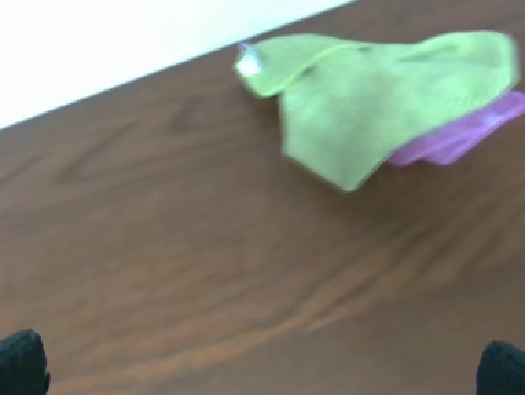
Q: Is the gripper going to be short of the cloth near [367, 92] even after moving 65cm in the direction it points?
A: Nope
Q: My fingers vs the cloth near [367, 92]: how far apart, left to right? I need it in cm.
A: Right 9.9cm
